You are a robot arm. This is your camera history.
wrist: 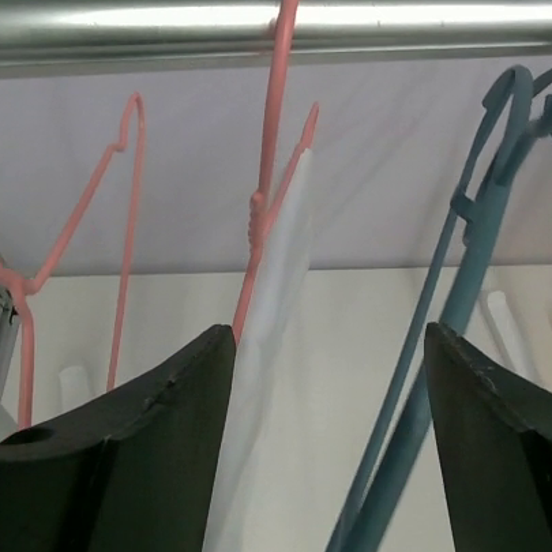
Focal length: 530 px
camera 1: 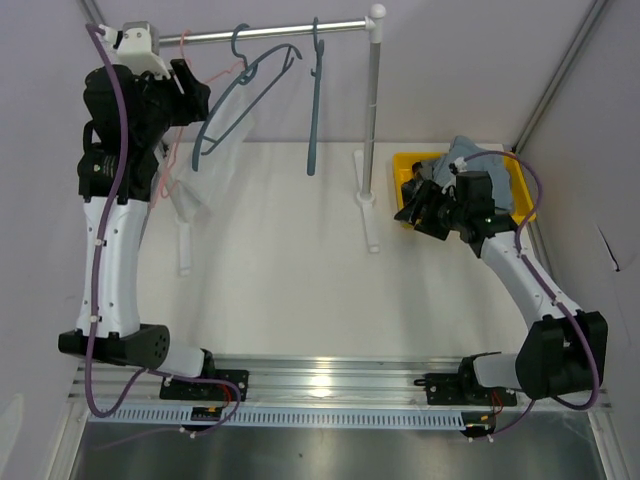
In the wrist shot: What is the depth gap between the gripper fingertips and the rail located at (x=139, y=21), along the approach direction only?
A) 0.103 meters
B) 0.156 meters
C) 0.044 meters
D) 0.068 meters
C

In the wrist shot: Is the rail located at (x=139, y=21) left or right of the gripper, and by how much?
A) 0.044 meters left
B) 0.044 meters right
A

